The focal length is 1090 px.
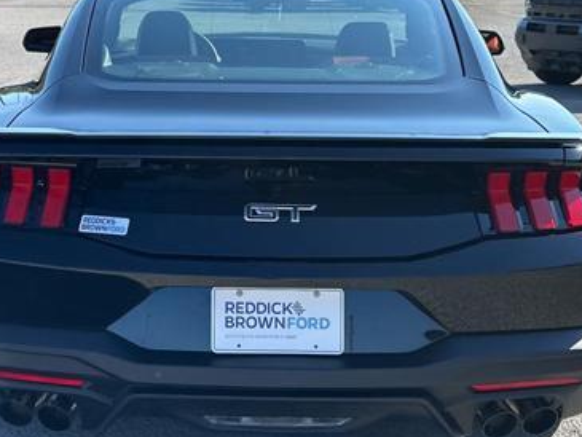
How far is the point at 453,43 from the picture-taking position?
3.91 meters

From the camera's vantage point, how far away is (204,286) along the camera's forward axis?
288 centimetres

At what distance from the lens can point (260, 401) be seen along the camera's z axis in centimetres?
290

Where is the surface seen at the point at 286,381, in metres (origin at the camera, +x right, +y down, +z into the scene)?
(-0.01, 0.43, 2.88)

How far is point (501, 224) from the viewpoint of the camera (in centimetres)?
297

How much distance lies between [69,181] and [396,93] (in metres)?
1.14

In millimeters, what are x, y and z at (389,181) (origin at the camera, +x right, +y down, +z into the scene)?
(265, -100, 2928)

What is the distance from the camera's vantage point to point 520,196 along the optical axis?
3001mm

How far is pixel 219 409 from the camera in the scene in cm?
293

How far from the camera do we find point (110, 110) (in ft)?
10.7

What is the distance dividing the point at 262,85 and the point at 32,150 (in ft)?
3.06

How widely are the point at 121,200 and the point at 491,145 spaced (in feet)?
3.30

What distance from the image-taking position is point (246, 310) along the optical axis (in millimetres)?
2893

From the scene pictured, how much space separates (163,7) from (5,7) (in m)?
21.3

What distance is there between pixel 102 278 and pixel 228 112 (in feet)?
2.12

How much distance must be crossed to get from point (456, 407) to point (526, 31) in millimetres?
10170

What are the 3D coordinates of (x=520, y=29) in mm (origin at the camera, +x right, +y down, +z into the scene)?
(2665, -2195, 12737)

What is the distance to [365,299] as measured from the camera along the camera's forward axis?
9.54 ft
